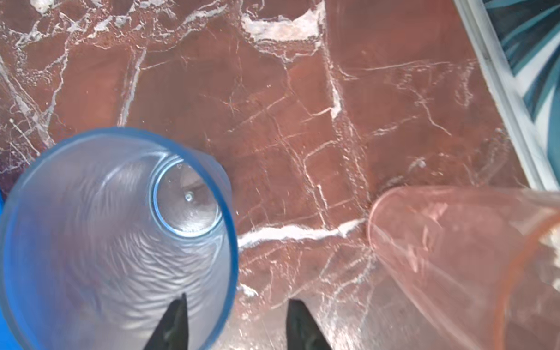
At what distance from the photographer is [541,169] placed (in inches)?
12.62

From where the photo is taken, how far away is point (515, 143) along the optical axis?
0.869 ft

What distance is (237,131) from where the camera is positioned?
0.24m

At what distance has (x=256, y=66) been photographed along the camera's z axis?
0.24m

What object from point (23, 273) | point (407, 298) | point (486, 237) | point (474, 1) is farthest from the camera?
point (474, 1)

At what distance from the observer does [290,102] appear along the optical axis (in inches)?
9.59

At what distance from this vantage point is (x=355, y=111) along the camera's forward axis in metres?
0.25

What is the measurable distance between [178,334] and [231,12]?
0.22 m

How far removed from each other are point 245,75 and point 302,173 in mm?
84

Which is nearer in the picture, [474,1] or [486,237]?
[486,237]

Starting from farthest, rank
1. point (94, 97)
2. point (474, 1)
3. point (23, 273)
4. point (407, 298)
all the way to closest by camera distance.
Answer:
point (474, 1) > point (407, 298) > point (94, 97) > point (23, 273)

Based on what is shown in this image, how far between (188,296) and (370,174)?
16.0 cm

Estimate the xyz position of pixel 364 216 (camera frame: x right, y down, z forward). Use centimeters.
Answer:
(6.2, 2.8, 25.6)

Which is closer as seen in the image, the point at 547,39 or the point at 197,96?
the point at 197,96

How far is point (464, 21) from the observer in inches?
9.99

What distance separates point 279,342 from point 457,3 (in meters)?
0.28

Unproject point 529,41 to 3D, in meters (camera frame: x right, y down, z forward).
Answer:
(0.204, -0.106, 0.282)

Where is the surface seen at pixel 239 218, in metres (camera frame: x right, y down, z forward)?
(-0.033, 0.031, 0.246)

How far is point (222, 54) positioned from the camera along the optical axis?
23.5cm

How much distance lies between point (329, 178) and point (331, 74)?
0.248 feet

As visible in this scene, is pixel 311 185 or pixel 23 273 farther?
pixel 311 185

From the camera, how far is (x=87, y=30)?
221mm

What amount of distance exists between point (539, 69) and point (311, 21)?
0.20 meters
